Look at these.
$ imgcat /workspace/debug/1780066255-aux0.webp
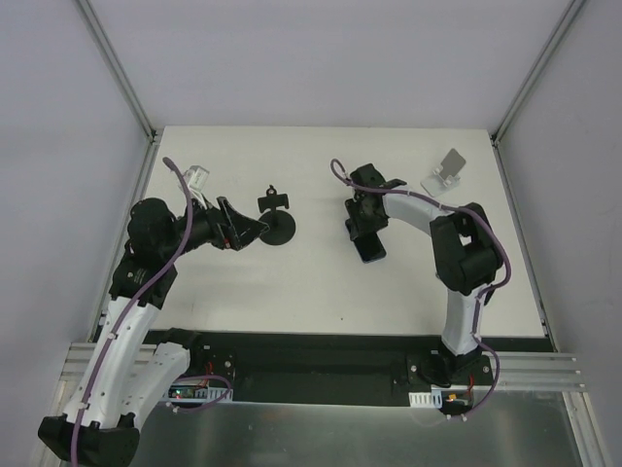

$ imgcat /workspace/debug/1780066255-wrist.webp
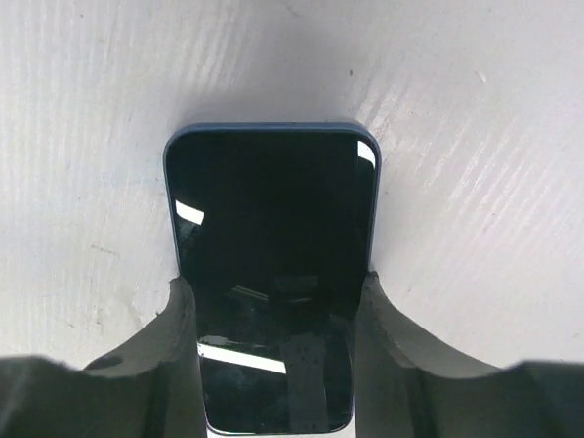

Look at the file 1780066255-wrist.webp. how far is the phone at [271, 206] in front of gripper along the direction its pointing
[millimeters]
8
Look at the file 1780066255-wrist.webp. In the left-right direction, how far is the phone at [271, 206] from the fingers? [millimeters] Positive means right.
-5
